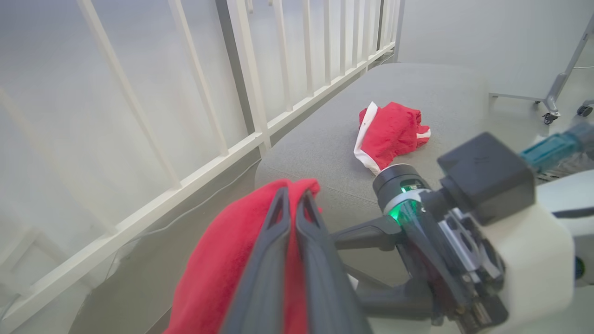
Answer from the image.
the seat @ x=325, y=144 depth (from camera): 64 cm
3D dist the seat @ x=325, y=144 to the spot at x=147, y=185: 75 cm
the spot at x=71, y=283 observed depth: 51 cm
Euclidean the spot at x=71, y=283–the spot at x=80, y=53: 64 cm
the spot at x=80, y=53 compared to the spot at x=147, y=185, nearer: the spot at x=80, y=53
depth to the spot at x=434, y=16: 133 cm
